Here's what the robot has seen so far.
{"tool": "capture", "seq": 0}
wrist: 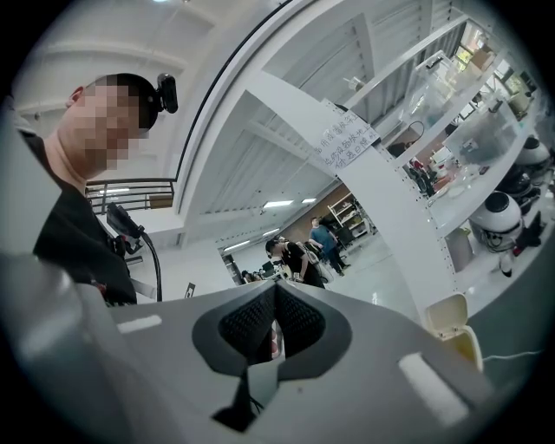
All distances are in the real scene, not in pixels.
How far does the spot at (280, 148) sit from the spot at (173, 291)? About 13.4 feet
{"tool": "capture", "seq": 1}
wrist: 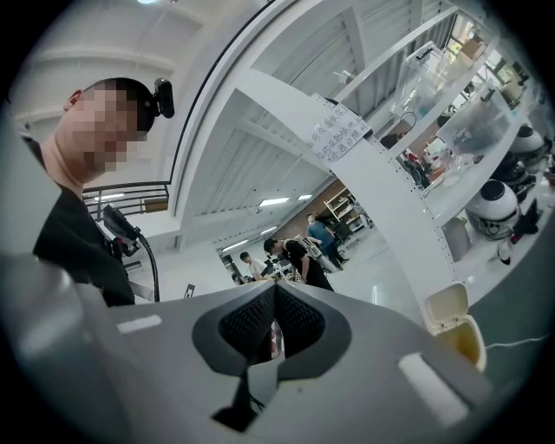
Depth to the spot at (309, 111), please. About 1.9 feet
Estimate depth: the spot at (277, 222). About 17.3 feet
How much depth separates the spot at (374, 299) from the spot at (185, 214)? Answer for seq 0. About 1.3 feet
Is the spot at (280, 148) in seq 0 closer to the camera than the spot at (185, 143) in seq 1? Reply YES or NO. NO
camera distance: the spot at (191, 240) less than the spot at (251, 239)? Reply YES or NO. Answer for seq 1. YES
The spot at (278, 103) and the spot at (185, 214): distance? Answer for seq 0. About 7.5 feet
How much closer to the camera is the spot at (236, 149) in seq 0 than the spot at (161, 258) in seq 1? 2.9 feet
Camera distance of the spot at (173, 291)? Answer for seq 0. About 8.1 feet
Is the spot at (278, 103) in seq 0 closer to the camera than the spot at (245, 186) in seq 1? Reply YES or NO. YES
